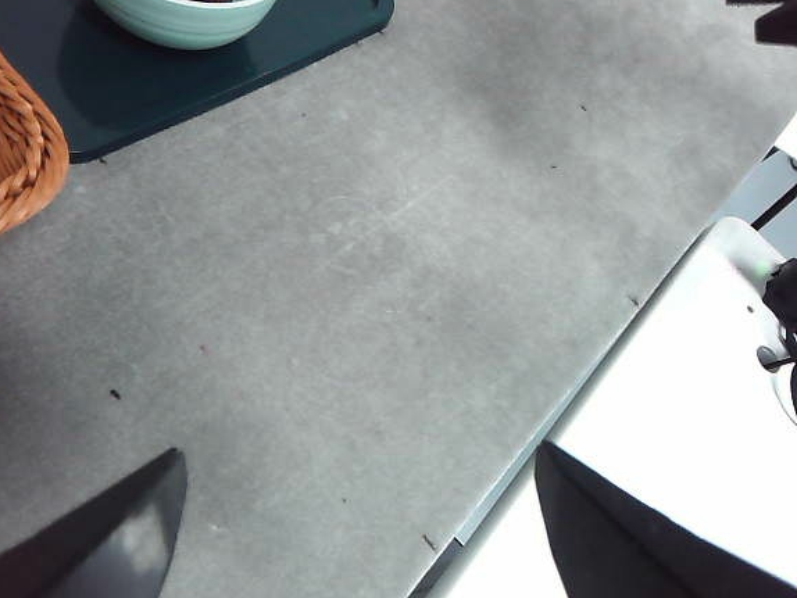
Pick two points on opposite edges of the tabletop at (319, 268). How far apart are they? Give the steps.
Physical size ≈ 26.0 cm
Endpoints: (208, 113), (490, 505)
Apparent size = √((490 − 208)² + (505 − 113)²) = 483 px
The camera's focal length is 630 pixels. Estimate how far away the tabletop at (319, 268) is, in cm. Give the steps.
Distance from the camera = focal length × physical size ÷ apparent size = 630 × 26.0 ÷ 483 = 33.9 cm
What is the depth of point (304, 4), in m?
0.411
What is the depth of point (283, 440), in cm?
29.5
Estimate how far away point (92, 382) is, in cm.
27.5
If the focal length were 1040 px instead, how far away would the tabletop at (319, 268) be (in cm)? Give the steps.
Distance from the camera = focal length × physical size ÷ apparent size = 1040 × 26.0 ÷ 483 = 56.0 cm
